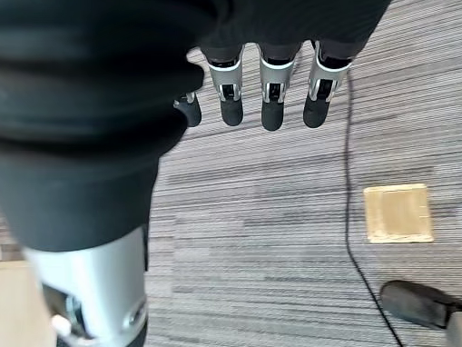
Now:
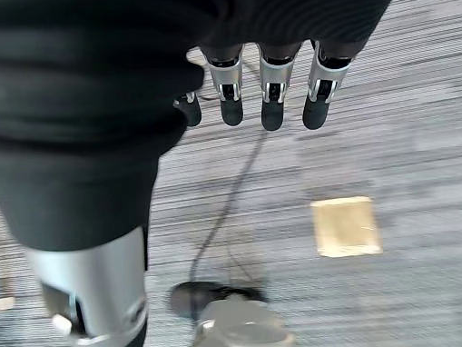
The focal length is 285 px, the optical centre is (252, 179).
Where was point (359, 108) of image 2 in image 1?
[423, 89]
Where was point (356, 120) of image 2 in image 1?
[418, 102]
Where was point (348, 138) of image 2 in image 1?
[407, 121]
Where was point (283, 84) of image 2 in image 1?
on the gripper
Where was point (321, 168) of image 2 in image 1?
[376, 153]
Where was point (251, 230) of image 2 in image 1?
[300, 211]
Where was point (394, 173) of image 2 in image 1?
[460, 159]
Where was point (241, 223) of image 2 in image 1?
[290, 204]
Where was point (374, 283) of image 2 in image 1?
[428, 275]
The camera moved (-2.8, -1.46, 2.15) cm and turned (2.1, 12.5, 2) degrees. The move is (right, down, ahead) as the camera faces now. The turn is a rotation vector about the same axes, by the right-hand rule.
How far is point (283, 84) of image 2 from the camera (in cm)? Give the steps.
Same point in image 1: it moves with the camera, so can't triangulate
Estimated depth ≈ 16.6 cm
